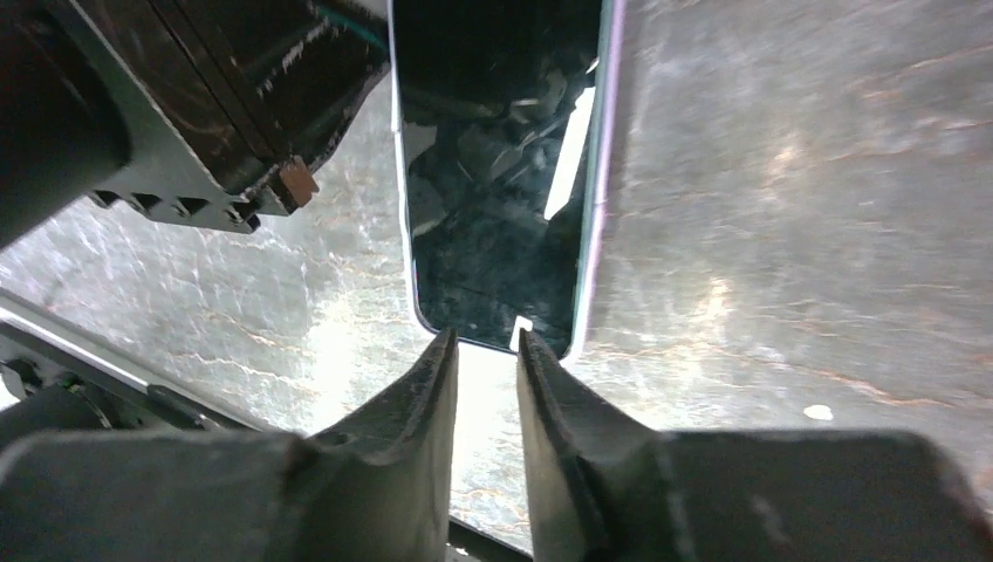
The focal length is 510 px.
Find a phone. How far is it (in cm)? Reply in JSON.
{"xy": [505, 63], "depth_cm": 16.5}
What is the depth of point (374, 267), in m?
0.230
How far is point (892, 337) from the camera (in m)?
0.164
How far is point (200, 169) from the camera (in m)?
0.096
